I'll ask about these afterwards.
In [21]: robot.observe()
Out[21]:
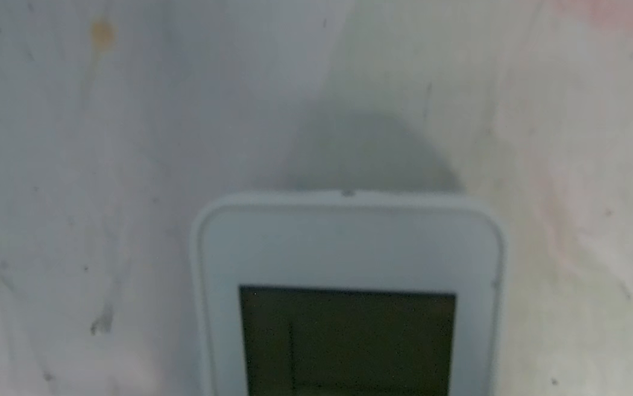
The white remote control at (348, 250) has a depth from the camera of 0.067 metres.
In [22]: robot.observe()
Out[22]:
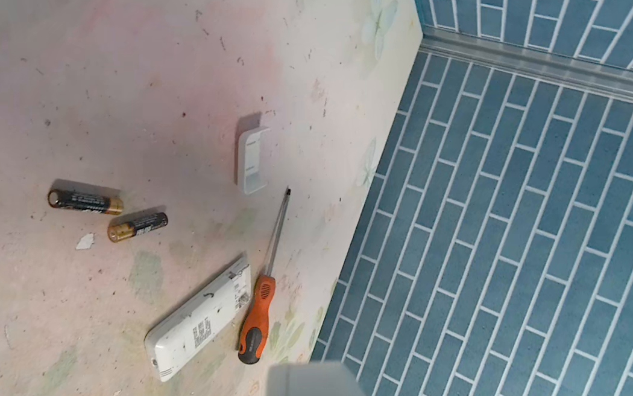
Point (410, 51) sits 0.723 metres from the camera.
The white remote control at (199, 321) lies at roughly 0.370 metres from the camera.
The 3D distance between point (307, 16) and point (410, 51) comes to 0.357 metres.
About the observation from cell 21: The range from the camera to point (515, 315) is 0.081 metres.
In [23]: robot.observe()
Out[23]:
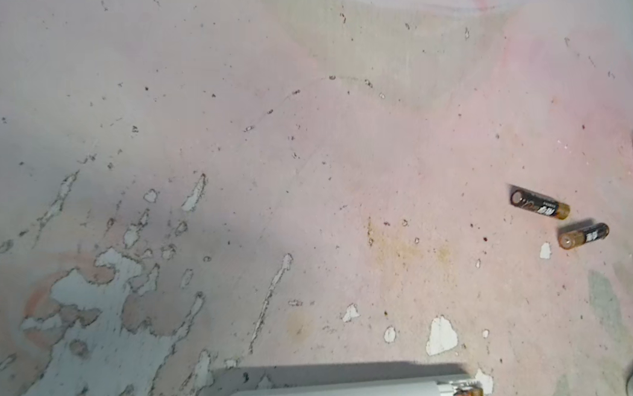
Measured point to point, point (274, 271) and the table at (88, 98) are 0.092 metres apart.
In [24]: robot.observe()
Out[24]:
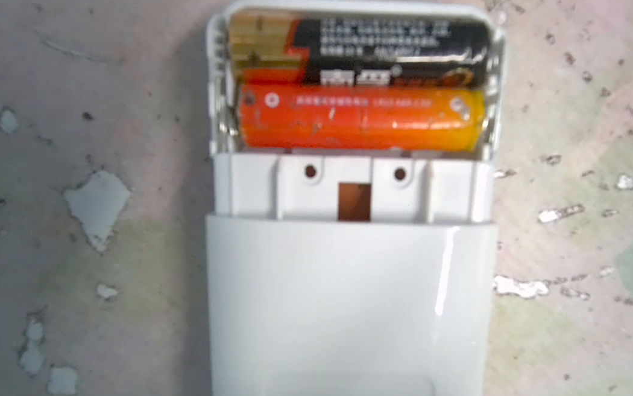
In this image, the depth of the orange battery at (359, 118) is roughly 0.073 metres.
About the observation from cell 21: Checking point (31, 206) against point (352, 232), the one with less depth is point (352, 232).
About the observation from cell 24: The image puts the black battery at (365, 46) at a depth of 0.073 metres.
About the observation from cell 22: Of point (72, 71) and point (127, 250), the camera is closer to point (72, 71).
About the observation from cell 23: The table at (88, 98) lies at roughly 0.160 metres from the camera.
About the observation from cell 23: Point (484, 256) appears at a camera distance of 0.224 metres.
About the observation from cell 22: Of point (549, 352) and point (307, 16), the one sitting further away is point (549, 352).
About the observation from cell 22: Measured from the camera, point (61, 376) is 0.279 metres away.
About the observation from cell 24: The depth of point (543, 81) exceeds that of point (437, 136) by 0.021 metres.
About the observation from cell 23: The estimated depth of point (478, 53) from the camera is 0.263 metres.
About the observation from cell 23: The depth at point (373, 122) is 0.213 metres.
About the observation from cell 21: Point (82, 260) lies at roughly 0.097 metres from the camera.
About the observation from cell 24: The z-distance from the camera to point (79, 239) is 0.098 metres.
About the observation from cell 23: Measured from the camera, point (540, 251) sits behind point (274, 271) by 0.073 metres.
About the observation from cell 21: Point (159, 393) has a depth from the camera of 0.100 metres.
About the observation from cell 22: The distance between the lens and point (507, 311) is 0.691 metres.
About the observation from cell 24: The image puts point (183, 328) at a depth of 0.099 metres.
